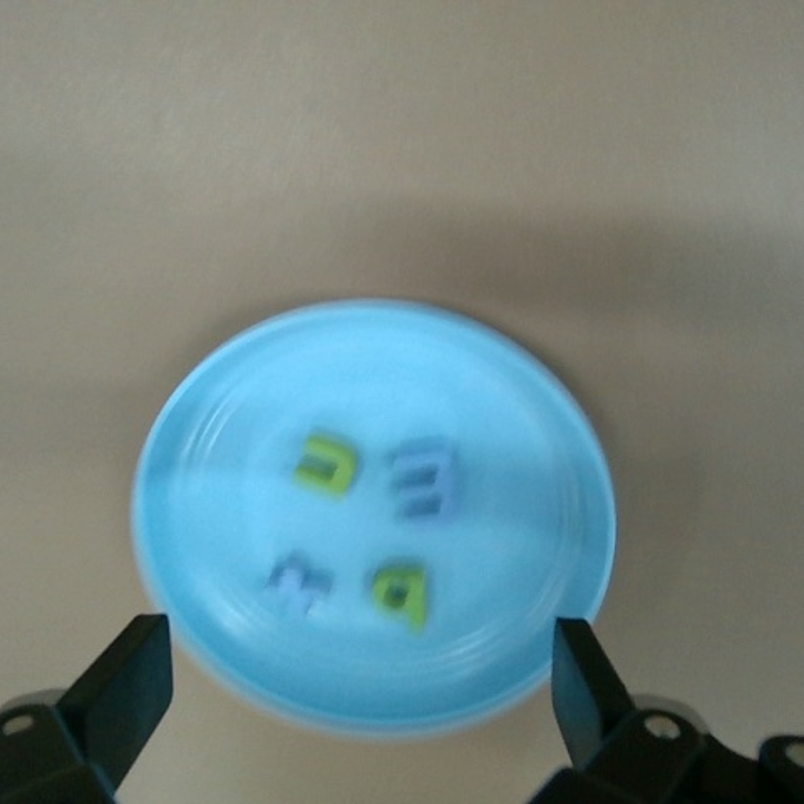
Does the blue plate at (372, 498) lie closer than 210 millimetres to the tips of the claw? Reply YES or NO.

YES

